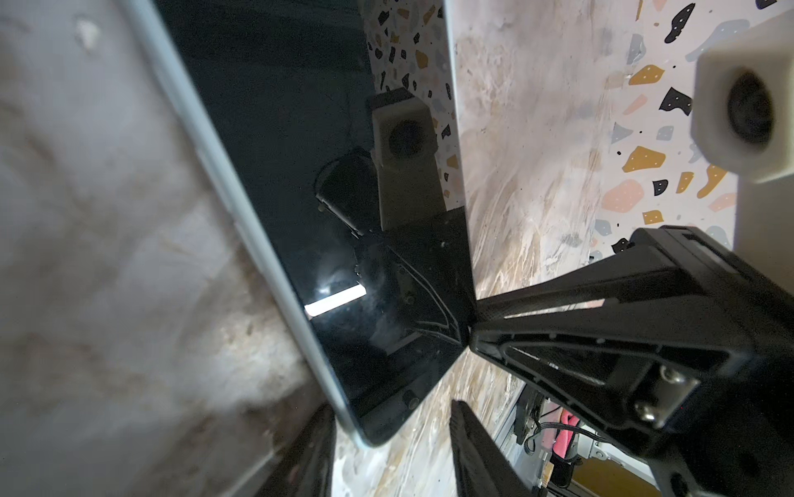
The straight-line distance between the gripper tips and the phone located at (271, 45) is 10.3 centimeters.
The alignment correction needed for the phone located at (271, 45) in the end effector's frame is 2.5 centimeters left and 9.9 centimeters up.
